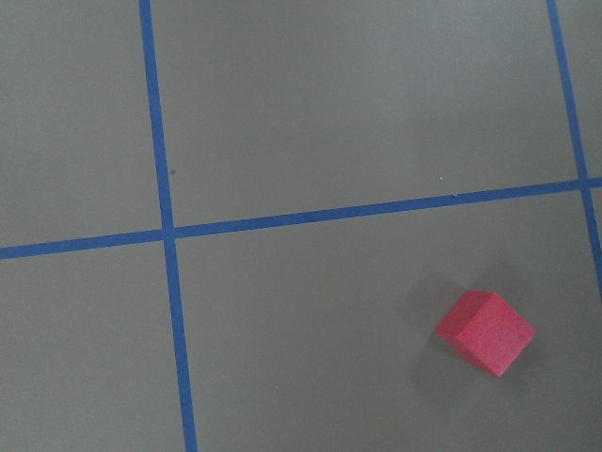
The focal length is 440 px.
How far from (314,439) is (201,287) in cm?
16.8

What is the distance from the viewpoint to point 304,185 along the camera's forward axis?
40.5 cm

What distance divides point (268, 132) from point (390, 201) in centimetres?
13.1

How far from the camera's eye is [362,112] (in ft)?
1.362

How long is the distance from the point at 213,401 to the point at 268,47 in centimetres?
32.7

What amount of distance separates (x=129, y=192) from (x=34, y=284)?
4.43 inches

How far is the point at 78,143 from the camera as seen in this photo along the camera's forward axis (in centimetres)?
38.9

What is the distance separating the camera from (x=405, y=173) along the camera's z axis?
0.414 meters

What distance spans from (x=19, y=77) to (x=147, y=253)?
19.6 cm

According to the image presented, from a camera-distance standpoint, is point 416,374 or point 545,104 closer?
point 416,374

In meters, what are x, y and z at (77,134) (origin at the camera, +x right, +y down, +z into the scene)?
(-0.200, -0.084, 0.390)

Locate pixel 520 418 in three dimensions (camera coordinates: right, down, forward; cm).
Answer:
(20.5, 17.8, 40.5)

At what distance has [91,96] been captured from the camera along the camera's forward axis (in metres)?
0.394

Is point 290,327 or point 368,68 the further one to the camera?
point 368,68

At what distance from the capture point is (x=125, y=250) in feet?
1.266

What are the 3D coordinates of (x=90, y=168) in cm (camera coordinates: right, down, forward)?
(-18.7, -5.3, 38.9)

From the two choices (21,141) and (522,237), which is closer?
(21,141)

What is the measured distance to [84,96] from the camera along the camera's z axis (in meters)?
0.393

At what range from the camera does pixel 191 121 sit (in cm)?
40.0

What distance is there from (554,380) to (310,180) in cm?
29.8

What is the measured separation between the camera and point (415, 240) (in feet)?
1.345
